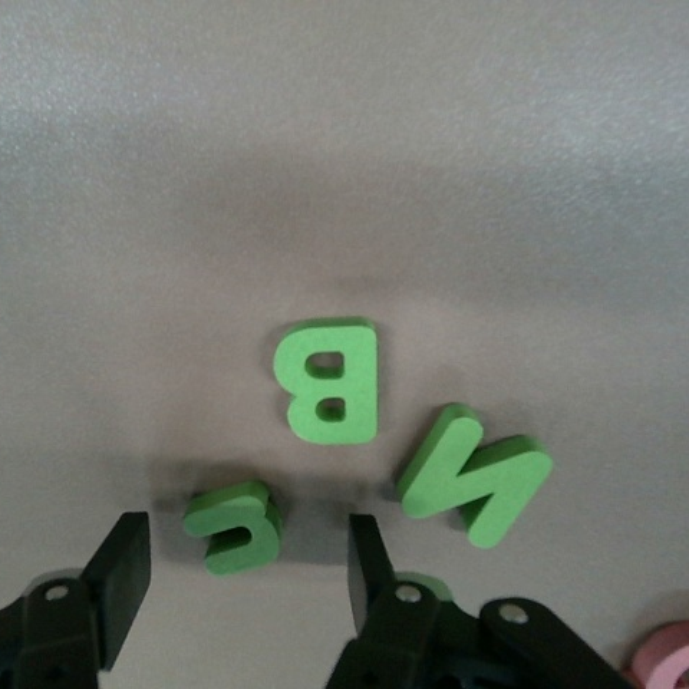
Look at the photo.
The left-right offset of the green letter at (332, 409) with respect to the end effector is 0.9 in right.
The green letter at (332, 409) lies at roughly 5.7 in from the camera.
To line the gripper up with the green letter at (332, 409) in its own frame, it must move 1.9 in up.
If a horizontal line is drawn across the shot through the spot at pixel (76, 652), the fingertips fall above it.
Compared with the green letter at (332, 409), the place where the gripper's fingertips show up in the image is lower.
